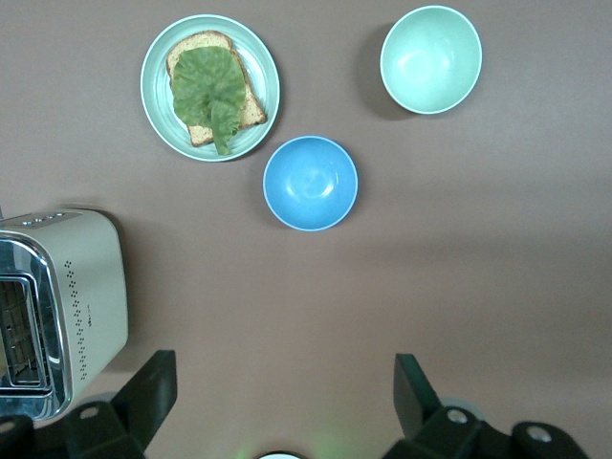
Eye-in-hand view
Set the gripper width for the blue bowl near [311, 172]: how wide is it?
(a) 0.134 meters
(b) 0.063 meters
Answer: (a) 0.134 meters
